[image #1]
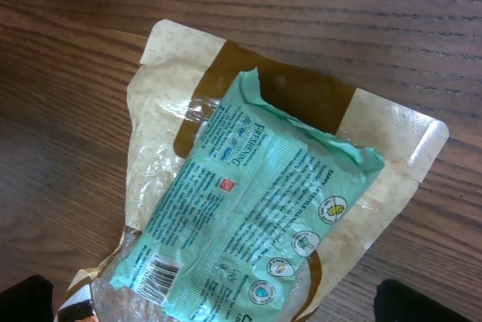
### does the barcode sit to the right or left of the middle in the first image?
Left.

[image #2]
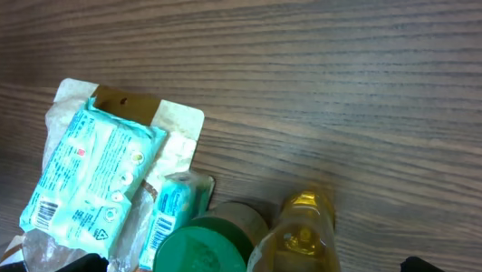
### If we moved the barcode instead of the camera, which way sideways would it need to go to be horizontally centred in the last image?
Right.

